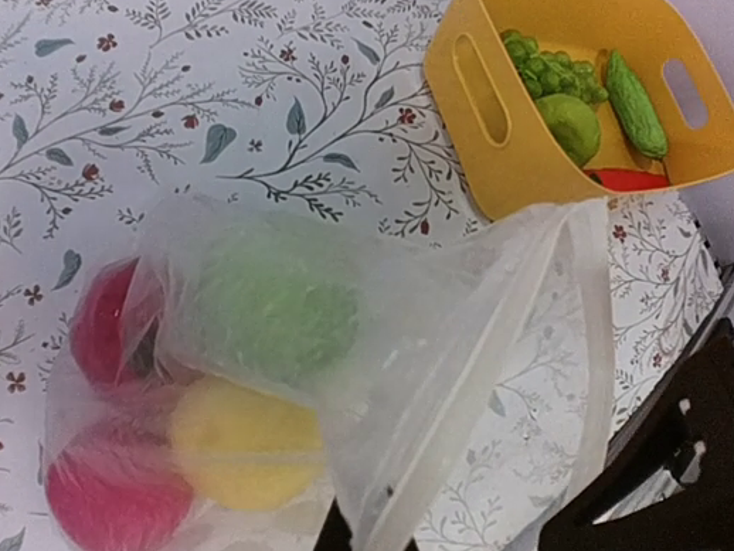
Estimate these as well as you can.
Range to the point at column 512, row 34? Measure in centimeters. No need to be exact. 39 cm.
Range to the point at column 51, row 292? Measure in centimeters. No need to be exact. 25 cm.
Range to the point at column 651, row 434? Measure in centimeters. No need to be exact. 13 cm.
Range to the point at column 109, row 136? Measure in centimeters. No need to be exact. 29 cm.
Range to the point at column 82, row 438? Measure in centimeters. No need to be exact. 22 cm.
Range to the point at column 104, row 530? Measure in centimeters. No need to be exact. 19 cm.
